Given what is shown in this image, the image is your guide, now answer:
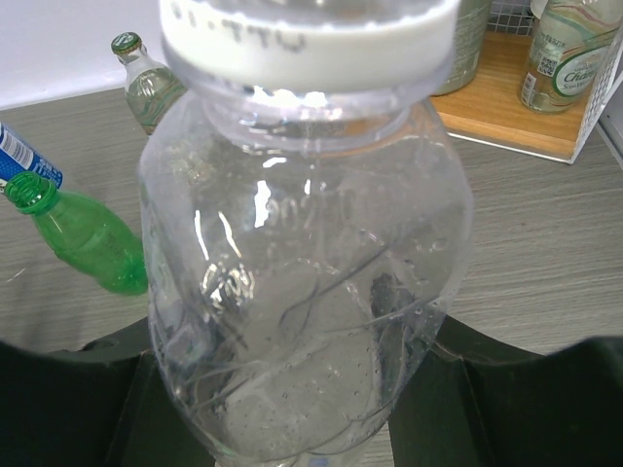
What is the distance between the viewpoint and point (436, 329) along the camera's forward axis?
3.46 inches

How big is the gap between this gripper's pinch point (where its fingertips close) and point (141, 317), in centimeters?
29.5

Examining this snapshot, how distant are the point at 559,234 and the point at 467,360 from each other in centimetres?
36.0

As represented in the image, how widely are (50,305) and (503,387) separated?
1.571ft

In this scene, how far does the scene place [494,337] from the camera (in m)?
0.32

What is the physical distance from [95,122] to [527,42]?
0.61 m

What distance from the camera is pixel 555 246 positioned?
0.35 metres

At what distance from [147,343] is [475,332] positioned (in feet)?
0.23

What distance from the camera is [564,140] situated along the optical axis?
39.5cm

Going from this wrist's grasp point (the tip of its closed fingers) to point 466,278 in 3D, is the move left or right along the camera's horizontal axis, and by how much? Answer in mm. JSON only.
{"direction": "right", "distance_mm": 144}

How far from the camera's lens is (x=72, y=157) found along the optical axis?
0.53m

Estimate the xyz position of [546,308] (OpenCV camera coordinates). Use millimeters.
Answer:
(200, 65, 324)

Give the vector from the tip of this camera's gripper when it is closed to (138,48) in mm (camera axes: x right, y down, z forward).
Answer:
(-157, -188, 197)

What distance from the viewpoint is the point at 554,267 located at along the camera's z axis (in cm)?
34.1

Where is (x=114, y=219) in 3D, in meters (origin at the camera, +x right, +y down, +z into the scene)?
(-0.177, -0.012, 0.338)

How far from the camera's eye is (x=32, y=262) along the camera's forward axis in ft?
1.46

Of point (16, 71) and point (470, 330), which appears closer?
point (470, 330)

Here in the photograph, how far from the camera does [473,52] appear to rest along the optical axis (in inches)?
16.38

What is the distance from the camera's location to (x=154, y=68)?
1.217 feet

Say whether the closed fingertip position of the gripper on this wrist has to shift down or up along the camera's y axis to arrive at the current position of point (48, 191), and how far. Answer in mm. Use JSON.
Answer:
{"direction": "up", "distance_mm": 50}

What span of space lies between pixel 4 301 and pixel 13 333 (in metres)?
0.05

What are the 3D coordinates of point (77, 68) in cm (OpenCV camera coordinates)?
(-38.7, -27.0, 61.9)

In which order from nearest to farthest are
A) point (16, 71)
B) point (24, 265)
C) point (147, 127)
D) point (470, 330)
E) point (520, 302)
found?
point (470, 330) → point (520, 302) → point (147, 127) → point (24, 265) → point (16, 71)

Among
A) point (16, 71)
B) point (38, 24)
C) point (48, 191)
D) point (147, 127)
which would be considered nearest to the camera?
point (48, 191)

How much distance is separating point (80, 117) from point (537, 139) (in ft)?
2.06

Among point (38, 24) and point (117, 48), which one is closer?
point (117, 48)

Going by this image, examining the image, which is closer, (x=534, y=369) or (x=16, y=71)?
(x=534, y=369)
